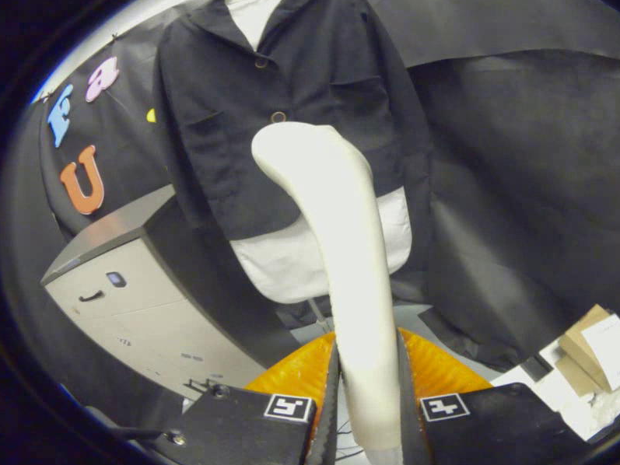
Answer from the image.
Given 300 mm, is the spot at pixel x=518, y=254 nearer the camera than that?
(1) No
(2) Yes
(1) No
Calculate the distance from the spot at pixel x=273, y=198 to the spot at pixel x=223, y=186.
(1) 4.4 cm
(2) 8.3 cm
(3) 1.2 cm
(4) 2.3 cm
(2) 8.3 cm
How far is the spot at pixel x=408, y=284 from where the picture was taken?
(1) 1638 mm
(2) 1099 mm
(2) 1099 mm
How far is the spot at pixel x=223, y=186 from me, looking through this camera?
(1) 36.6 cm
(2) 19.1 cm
(1) 36.6 cm
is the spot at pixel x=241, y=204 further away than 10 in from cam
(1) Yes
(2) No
(1) Yes
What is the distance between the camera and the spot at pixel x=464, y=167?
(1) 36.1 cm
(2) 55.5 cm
(2) 55.5 cm
